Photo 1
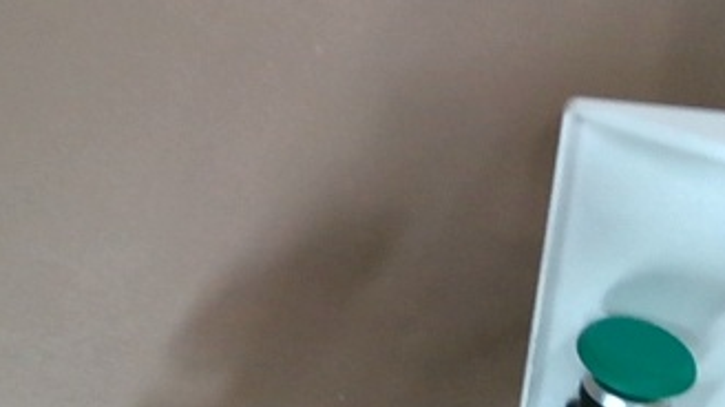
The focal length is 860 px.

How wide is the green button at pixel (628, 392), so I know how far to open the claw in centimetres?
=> approx. 3.7 cm
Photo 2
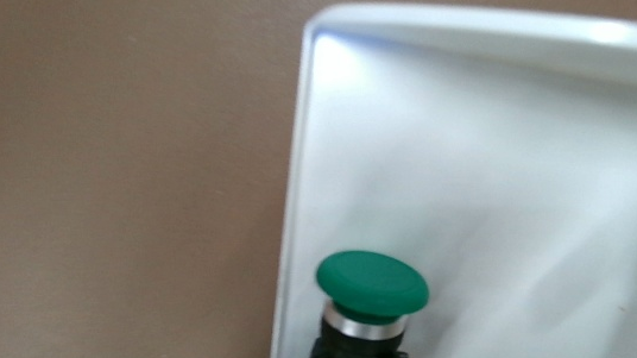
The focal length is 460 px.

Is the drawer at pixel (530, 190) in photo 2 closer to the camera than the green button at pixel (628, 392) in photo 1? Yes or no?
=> yes
